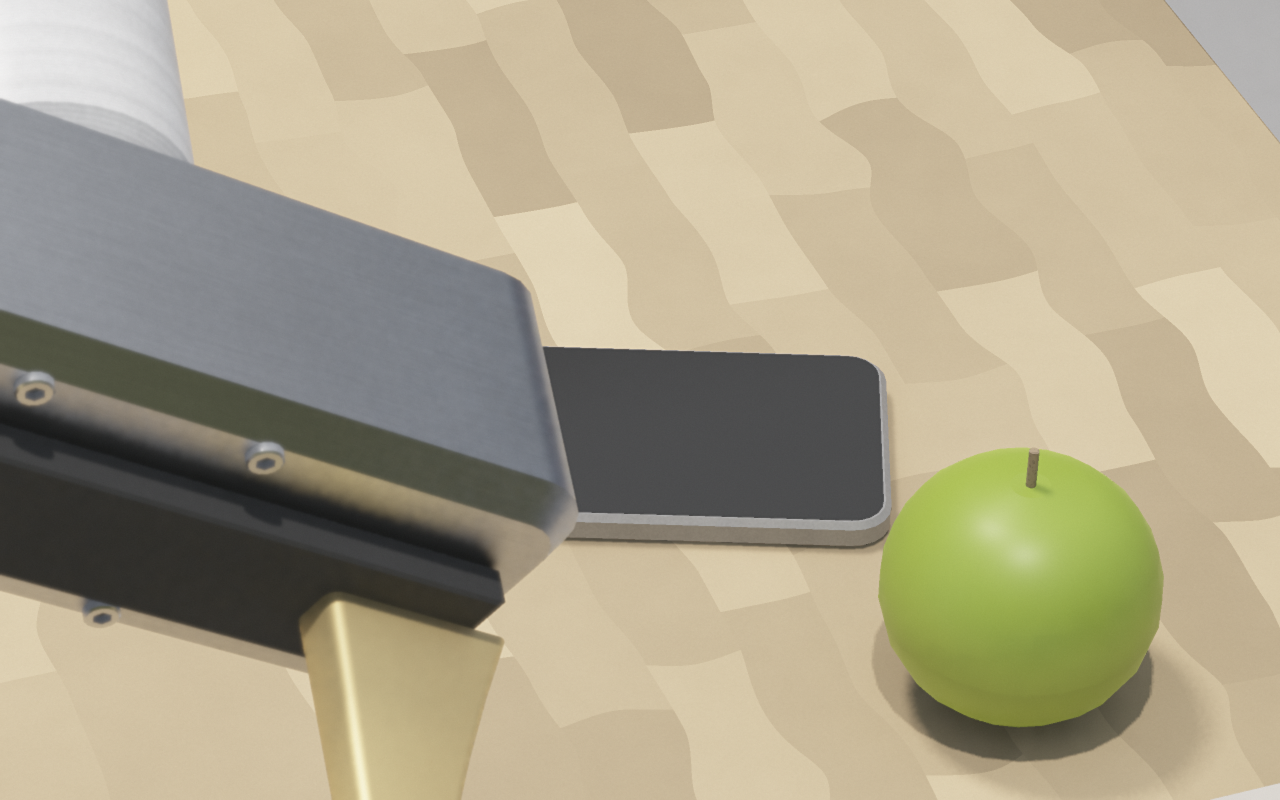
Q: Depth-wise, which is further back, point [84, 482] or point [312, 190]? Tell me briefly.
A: Point [312, 190] is the farther one.
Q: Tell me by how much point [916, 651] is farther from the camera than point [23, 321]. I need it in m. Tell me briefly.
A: Around 0.509m deeper.
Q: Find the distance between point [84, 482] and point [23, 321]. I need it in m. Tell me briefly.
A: About 0.023m, straight-line.
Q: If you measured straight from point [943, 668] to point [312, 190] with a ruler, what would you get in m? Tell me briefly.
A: I'd say 0.283m.
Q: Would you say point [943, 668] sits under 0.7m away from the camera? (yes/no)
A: No.
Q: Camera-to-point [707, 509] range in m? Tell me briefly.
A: Close to 1.108m.
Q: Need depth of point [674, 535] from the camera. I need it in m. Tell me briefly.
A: 1.108m.
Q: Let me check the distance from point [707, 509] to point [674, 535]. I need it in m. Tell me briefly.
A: Around 0.011m, point to point.
